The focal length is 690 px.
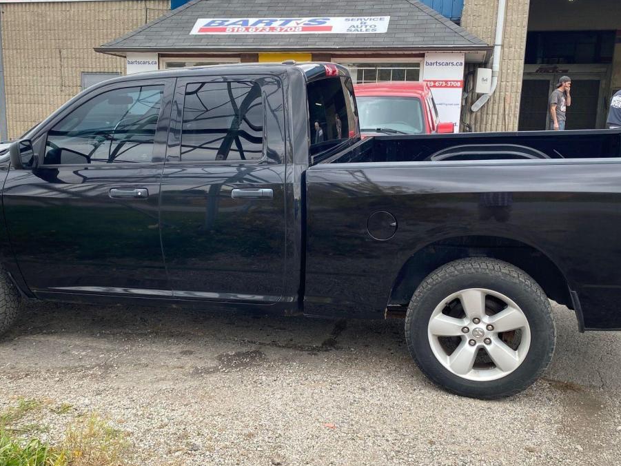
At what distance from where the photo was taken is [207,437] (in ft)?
11.3

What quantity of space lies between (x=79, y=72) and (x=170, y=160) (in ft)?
46.3

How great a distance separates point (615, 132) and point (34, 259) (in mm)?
4109

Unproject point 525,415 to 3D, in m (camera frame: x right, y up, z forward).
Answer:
(1.18, -1.00, 3.83)

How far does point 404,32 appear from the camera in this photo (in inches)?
527

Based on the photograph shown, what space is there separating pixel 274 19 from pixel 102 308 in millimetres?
10275

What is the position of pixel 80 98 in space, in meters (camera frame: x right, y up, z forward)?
(-1.48, 0.86, 4.42)

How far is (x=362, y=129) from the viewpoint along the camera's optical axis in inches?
312

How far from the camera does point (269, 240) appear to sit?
410cm

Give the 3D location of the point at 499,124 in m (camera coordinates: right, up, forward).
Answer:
(3.94, 2.26, 14.76)

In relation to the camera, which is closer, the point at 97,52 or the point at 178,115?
the point at 178,115

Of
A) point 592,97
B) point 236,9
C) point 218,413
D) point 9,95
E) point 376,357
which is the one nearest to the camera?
point 218,413

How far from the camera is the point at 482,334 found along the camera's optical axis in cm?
390

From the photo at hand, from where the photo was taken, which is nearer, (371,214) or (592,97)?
(371,214)

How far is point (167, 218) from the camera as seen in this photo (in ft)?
13.8

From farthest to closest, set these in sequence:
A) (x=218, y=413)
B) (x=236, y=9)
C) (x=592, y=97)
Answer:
(x=592, y=97) → (x=236, y=9) → (x=218, y=413)

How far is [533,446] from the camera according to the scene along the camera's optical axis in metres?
3.48

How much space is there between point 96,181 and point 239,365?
4.84 ft

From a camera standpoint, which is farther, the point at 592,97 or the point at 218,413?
the point at 592,97

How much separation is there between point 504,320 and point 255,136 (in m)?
1.78

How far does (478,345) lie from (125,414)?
6.49 ft

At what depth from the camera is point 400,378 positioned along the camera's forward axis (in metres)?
4.25

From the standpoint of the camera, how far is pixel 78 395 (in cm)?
391
